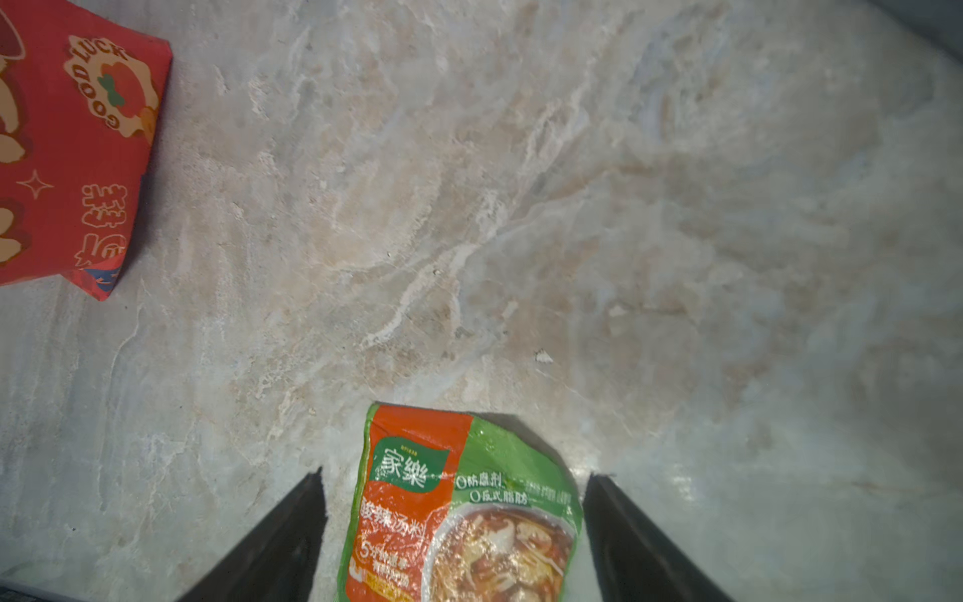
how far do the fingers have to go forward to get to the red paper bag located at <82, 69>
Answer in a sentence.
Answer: Only counting the approach direction, the red paper bag located at <82, 69> is forward of the fingertip plane by 19.2 cm.
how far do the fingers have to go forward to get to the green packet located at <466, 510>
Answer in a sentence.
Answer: Only counting the approach direction, the green packet located at <466, 510> is forward of the fingertip plane by 5.2 cm.
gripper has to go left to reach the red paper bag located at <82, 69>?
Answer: Yes.
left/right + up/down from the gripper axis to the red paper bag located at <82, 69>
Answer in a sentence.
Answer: In the gripper's frame, pointing the fingers straight at the red paper bag located at <82, 69> calls for a shift of 23.2 cm left and 11.4 cm up.
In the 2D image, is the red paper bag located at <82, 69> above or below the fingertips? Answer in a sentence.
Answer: The red paper bag located at <82, 69> appears above the fingertips in the 2D image.
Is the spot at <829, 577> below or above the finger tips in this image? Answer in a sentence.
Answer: In the image, the spot at <829, 577> is below the finger tips.
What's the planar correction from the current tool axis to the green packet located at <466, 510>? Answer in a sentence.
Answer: Aligning the claw with the green packet located at <466, 510> in the gripper frame takes 0.8 cm right and 8.8 cm down.
